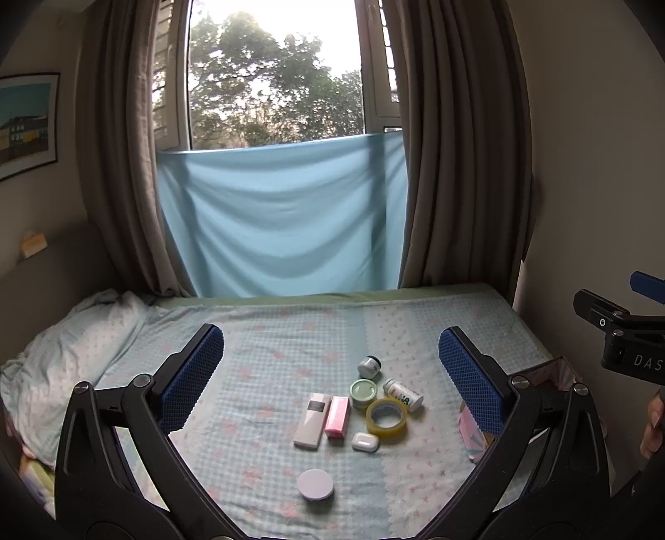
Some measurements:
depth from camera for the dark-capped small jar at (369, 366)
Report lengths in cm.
63 cm
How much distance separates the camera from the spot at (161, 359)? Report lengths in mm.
699 mm
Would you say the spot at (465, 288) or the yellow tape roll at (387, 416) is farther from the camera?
the spot at (465, 288)
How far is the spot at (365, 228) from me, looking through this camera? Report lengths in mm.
1168 mm
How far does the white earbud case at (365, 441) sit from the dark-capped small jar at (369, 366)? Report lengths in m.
0.22 m
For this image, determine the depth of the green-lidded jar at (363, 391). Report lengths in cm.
57 cm
